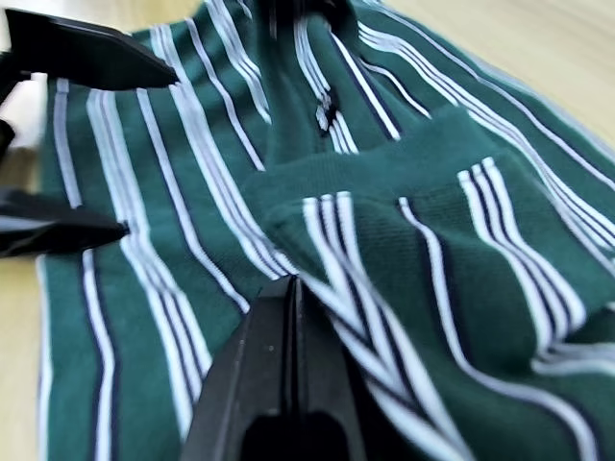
need distance the surface at (x=605, y=228) to the surface at (x=432, y=146)
I need it in inches.
Answer:
3in.
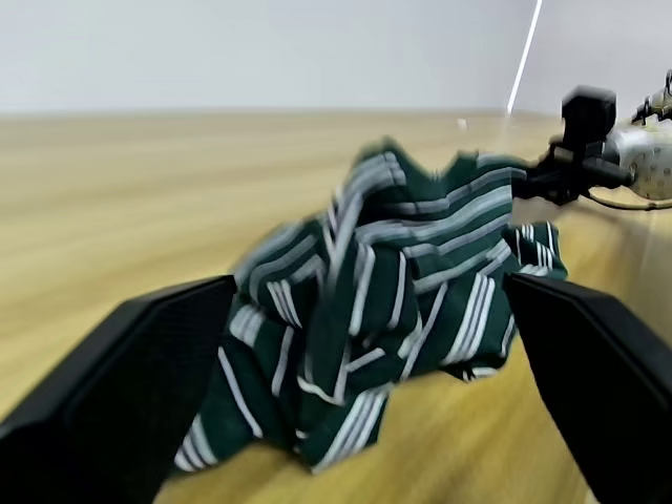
need distance the surface at (x=153, y=410) to the surface at (x=583, y=293)
I need it in inches.
Answer:
4in.
